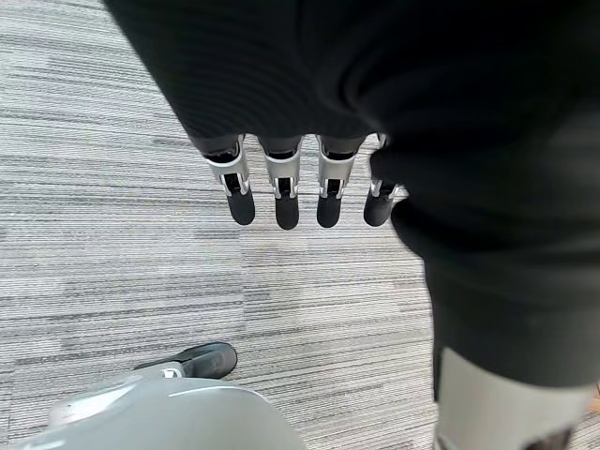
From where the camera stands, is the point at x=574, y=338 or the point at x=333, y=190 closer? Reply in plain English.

Looking at the point at x=574, y=338 and the point at x=333, y=190, what sits nearer the lens is the point at x=574, y=338.

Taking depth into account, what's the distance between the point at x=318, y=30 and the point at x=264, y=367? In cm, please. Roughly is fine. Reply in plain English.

As the crow flies, the point at x=318, y=30 to the point at x=264, y=367 is 59 cm.

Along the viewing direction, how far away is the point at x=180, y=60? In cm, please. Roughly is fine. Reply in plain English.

From the viewpoint of this photo, the point at x=180, y=60 is 7 cm away.

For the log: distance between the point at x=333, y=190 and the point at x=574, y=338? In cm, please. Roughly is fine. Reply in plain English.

The vector from the point at x=333, y=190 to the point at x=574, y=338 has a length of 13 cm.

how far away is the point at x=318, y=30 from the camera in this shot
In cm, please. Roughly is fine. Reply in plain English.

Relative to the camera, the point at x=318, y=30 sits at a depth of 6 cm.

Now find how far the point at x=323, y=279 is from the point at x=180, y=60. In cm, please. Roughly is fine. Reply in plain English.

The 3D distance between the point at x=180, y=60 and the point at x=323, y=279 comes to 60 cm.

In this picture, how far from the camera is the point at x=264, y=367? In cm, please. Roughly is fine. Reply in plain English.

The scene depth at the point at x=264, y=367 is 57 cm.

